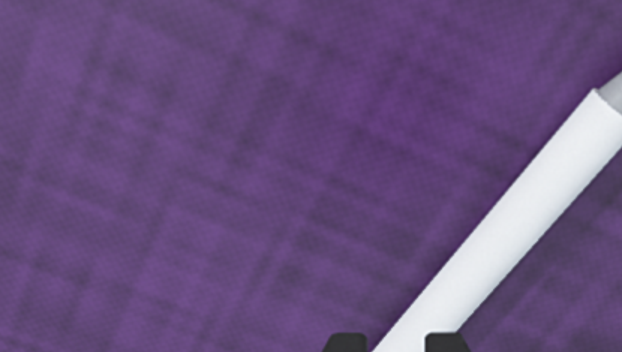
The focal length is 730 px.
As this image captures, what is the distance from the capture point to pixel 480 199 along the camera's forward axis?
0.162 m

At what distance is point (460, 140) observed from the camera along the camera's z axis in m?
0.156

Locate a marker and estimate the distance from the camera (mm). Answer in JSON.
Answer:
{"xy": [517, 220], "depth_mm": 151}

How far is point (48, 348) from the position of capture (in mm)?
195

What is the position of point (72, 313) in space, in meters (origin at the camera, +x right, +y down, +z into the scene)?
(-0.059, 0.035, 0.189)

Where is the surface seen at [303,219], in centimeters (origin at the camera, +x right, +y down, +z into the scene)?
(-0.1, 1.0, 16.9)

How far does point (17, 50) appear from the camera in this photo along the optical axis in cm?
15.8

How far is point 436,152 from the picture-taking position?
0.519 feet

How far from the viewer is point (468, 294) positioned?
16.0 cm

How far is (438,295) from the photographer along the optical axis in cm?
16.4

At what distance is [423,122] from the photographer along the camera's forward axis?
155 millimetres
